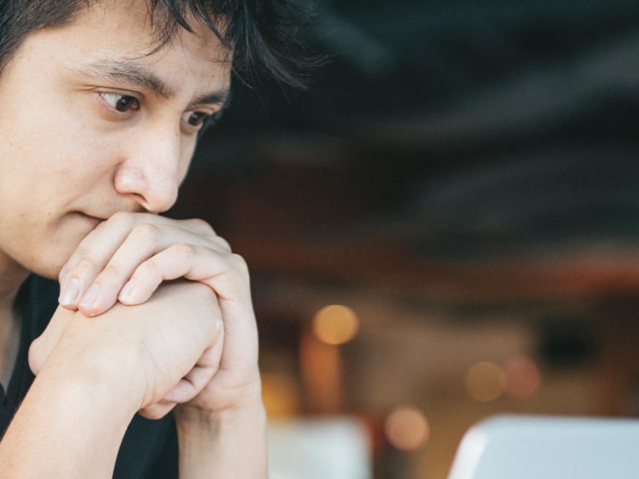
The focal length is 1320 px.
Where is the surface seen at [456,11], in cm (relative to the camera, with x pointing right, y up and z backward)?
(65, 107, -627)

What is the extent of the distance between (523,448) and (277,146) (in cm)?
888

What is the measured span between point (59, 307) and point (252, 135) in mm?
5891

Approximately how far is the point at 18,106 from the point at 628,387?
14262 mm

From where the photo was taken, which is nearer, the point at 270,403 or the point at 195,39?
the point at 195,39

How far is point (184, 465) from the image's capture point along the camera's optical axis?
1178 millimetres

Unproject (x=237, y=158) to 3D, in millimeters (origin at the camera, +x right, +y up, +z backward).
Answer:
(-431, 426, -7130)

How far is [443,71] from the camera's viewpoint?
8078mm

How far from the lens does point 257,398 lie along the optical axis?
3.81 feet

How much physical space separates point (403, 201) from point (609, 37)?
3469 mm

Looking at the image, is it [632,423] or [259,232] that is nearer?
[632,423]

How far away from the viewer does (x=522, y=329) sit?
18.7 m

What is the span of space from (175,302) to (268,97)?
640 millimetres

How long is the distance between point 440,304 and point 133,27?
15.3m

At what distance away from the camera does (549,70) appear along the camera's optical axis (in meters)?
7.22

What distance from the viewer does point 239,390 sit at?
115 cm

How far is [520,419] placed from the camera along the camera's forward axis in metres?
0.57

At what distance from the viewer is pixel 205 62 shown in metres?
1.11

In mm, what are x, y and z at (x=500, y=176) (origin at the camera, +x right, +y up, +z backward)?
(1176, 400, -8547)

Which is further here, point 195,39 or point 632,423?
point 195,39

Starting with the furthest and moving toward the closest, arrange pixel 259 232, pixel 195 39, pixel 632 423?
1. pixel 259 232
2. pixel 195 39
3. pixel 632 423

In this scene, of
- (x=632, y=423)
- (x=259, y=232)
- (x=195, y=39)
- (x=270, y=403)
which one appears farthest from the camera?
(x=270, y=403)

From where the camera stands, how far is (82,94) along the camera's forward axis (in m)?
1.08
